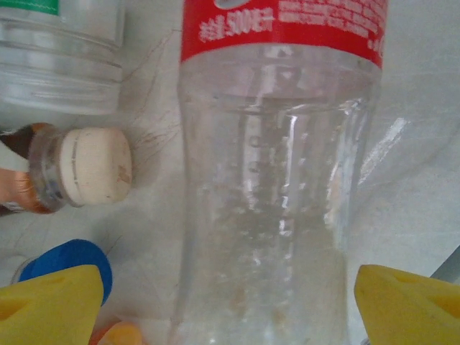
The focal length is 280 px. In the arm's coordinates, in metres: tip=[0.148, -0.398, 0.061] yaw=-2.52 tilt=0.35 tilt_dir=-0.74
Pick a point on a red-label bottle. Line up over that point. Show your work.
Red-label bottle: at (280, 201)
Spot straight below the gripper: (233, 241)
Gap right in the picture ≈ 0.021 m
Gap up in the picture ≈ 0.018 m
Picture right, in the arm's axes = (cos(yaw), sin(yaw)) = (cos(-2.52), sin(-2.52)) = (-0.813, -0.582)
Picture up, in the arm's axes = (-sin(yaw), cos(yaw)) = (0.582, -0.813)
Move = gap right * picture right + gap up * picture up = 0.021 * (-0.813, -0.582) + 0.018 * (0.582, -0.813) = (-0.007, -0.027) m
Goal = tip + move = (0.148, -0.398) + (-0.007, -0.027) = (0.141, -0.425) m
Length of the move = sqrt((-0.007)^2 + (-0.027)^2) = 0.028 m
Already lined up (within 0.02 m)? 0.028 >= 0.02, so no
